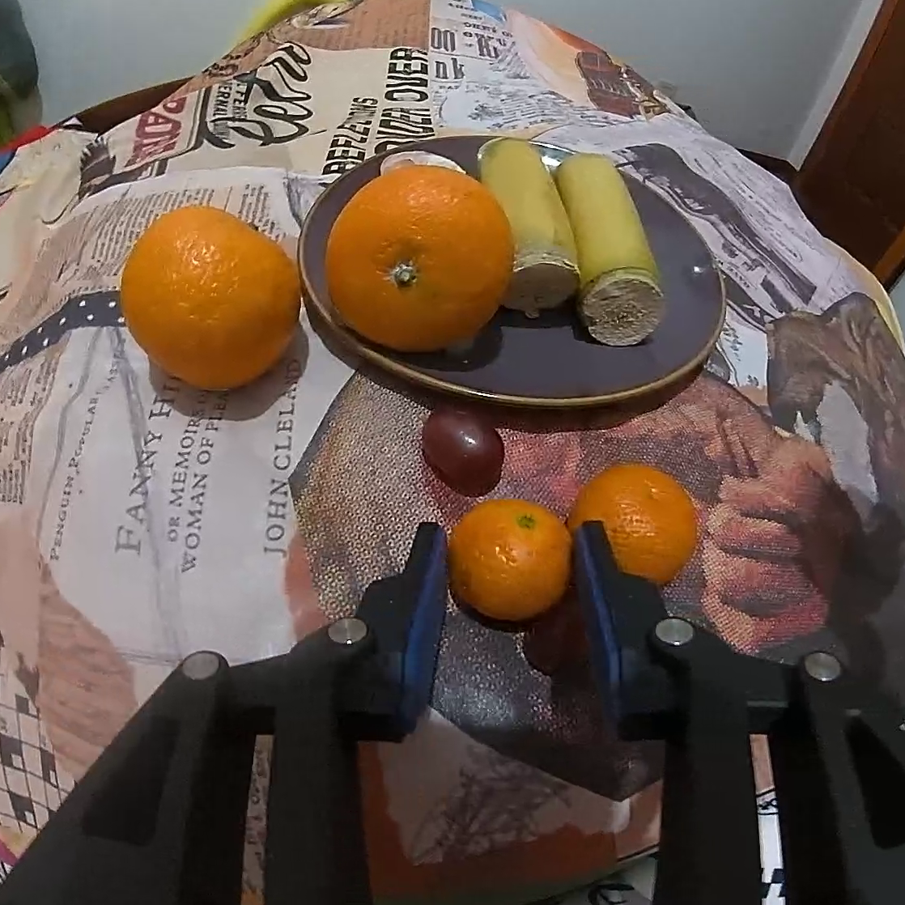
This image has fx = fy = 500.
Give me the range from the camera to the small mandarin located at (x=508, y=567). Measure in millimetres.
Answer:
That's 113 mm.
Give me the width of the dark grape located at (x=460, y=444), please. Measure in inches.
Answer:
Something like 1.0 in.
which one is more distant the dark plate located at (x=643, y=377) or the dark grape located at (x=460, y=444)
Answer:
The dark plate is farther.
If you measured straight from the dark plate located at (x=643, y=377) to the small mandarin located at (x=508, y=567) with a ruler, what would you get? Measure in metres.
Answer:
Around 0.098 m, point to point.
